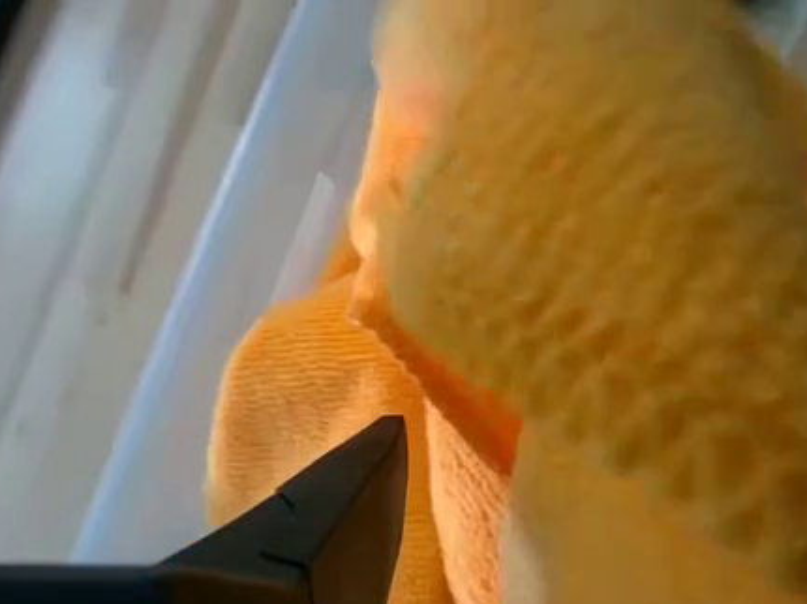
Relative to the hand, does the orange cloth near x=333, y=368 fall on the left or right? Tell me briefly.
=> Should be left.
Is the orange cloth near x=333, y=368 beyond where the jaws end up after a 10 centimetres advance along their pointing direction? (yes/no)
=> No.
